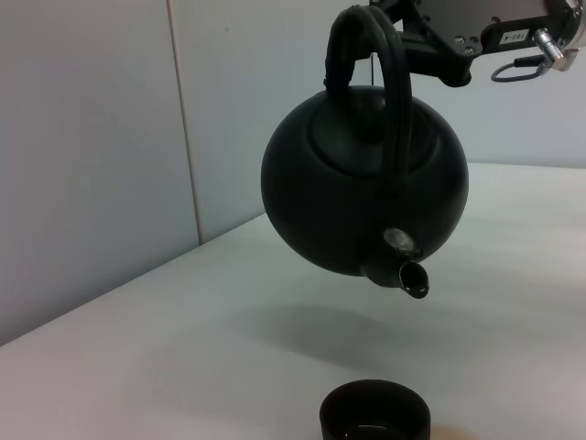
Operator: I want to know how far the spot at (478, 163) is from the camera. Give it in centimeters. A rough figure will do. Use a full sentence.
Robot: Measured from the camera, the spot at (478, 163) is 80 cm away.
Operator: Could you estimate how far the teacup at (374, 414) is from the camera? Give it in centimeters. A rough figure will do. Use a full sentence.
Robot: The teacup at (374, 414) is at a depth of 28 cm.
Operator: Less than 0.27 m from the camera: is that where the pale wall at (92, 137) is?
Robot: No
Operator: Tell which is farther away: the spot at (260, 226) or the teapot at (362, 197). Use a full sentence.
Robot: Comparing how far the spot at (260, 226) and the teapot at (362, 197) are from the camera, the farther is the spot at (260, 226).
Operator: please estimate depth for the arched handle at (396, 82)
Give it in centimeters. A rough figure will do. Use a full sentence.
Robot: From the viewpoint of this photo, the arched handle at (396, 82) is 24 cm away.
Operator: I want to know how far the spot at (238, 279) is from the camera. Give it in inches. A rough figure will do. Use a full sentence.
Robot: From the lens, the spot at (238, 279) is about 19 in away.
